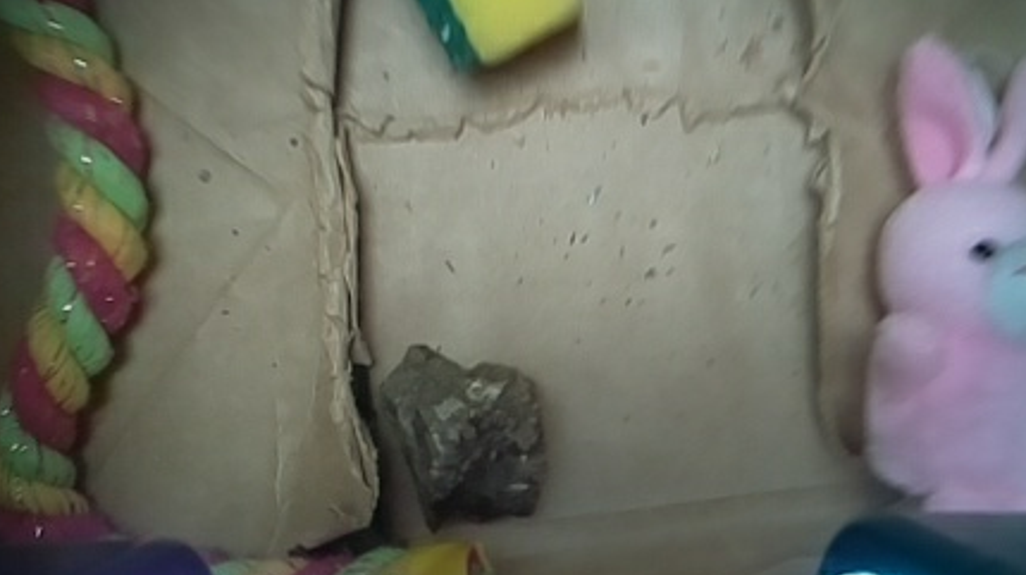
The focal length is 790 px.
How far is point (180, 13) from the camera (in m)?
0.173
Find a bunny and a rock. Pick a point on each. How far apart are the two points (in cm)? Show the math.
Bunny: at (989, 339), depth ≈ 14.1 cm
Rock: at (464, 423), depth ≈ 16.1 cm
Gap across the image ≈ 9.8 cm
Depth gap = 16.1 - 14.1 = 2.0 cm
Distance = √(gap across the image² + depth gap²) = √(9.8² + 2.0²) = 10.0 cm
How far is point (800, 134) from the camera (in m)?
0.175
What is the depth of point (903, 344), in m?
0.147
